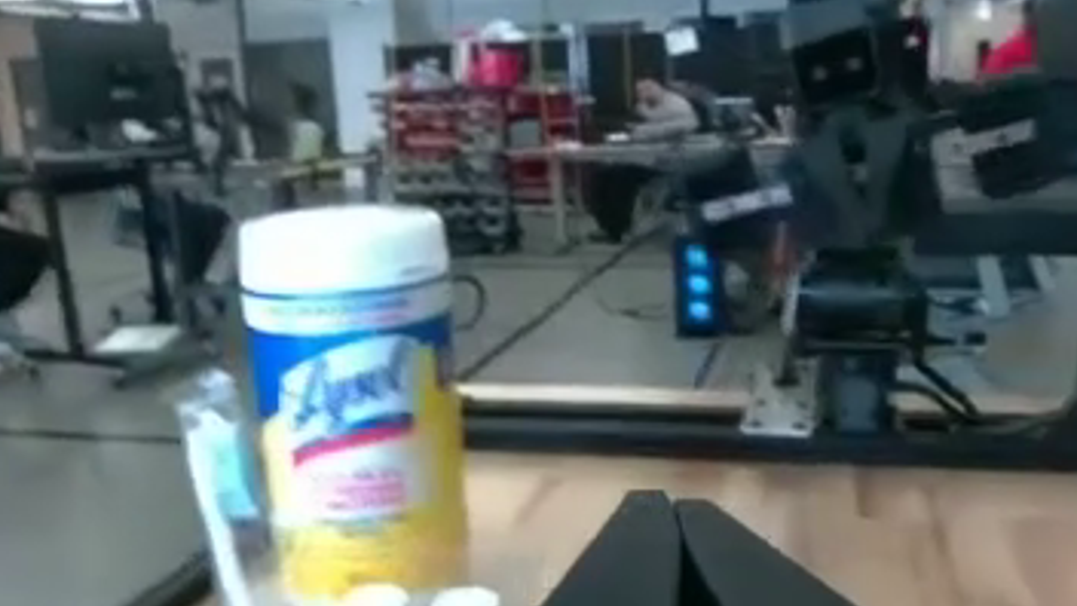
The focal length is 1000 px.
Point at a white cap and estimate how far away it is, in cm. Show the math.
Location: (338, 249)
Endpoints: (240, 249), (445, 249)
Apparent size = 445 − 240 = 205 px
Physical size ≈ 10.1 cm
Depth = focal length × physical size ÷ apparent size = 1000 × 10.1 ÷ 205 = 49.3 cm
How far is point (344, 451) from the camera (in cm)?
49.9
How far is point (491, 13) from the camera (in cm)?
516.2
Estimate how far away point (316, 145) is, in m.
5.149
